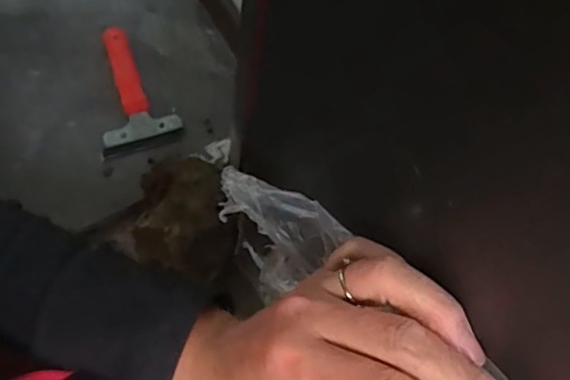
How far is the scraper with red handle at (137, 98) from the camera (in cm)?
80.0
